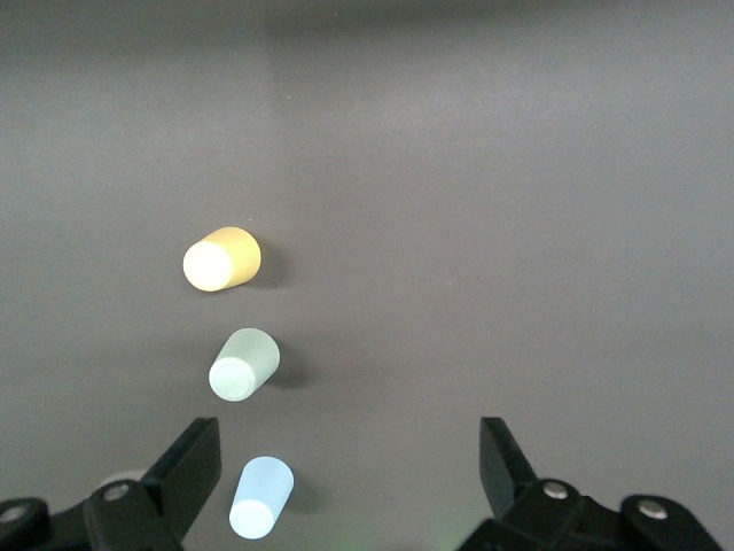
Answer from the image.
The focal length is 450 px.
Please report the distance between the lens and point (305, 264). Reply in plain English. -> Around 57.7 cm.
How far off is point (539, 333) from whoever took this picture? Reply in plain English. -> 59.1 cm from the camera.
Order point (93, 428) and point (701, 121) by distance to the camera: which is closest? Reply in plain English. -> Point (701, 121) is closest.
Which of these is closer to the viewer: point (555, 491) or point (1, 397)? Reply in plain English. -> I'd say point (555, 491).
So is point (559, 227) further from the camera than 26 cm, would you say? (Y/N) -> Y
how far apart point (93, 428) and point (1, 397)
Reply in plain English. -> Around 13.3 cm, point to point.
If you stretched a string from point (539, 333) straight to point (701, 121), how long would it be? Reply in plain English. -> Roughly 32.3 cm in a straight line.
